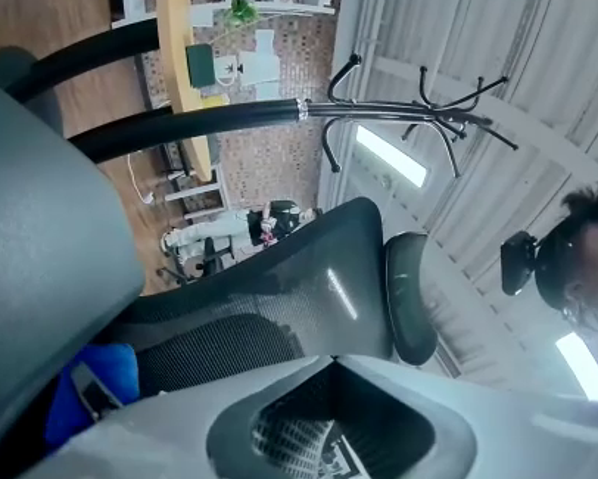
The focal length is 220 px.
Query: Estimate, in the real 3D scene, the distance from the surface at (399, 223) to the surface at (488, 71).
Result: Somewhere around 188.7 cm.
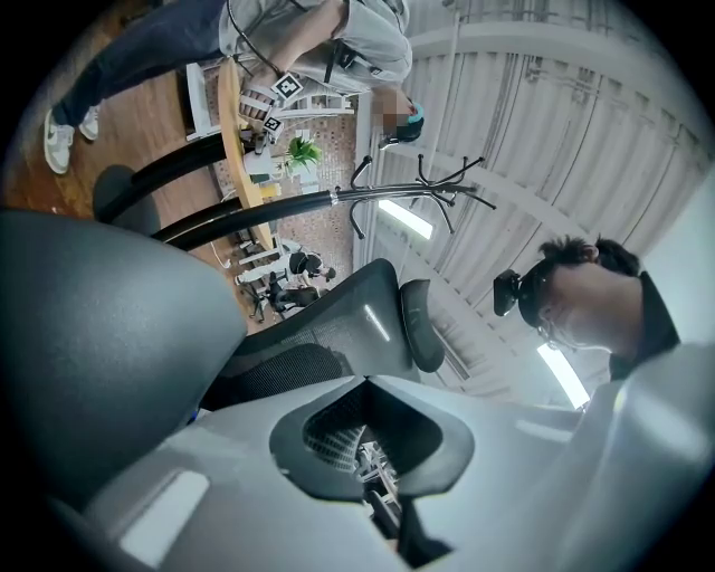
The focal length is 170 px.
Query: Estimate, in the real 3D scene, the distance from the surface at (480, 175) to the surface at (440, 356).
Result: Somewhere around 179.5 cm.
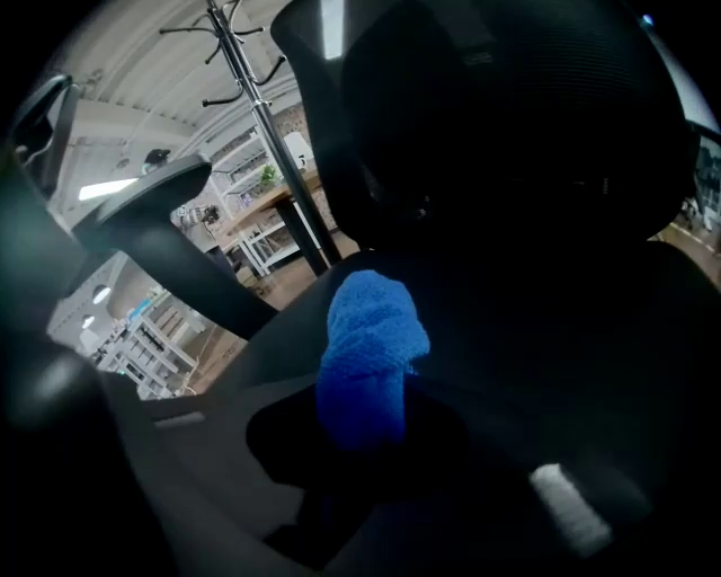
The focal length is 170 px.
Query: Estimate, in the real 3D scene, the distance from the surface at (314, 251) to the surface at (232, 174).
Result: Somewhere around 278.1 cm.
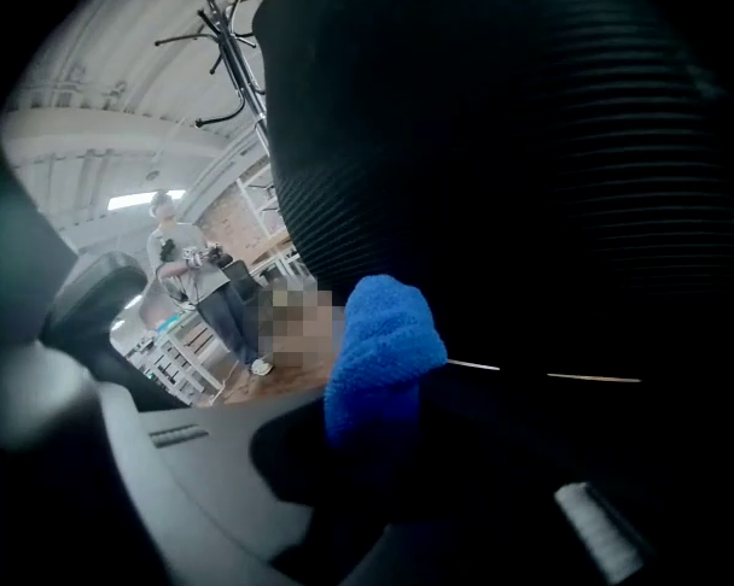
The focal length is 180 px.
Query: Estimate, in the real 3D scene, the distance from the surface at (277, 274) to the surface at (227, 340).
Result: Somewhere around 164.4 cm.
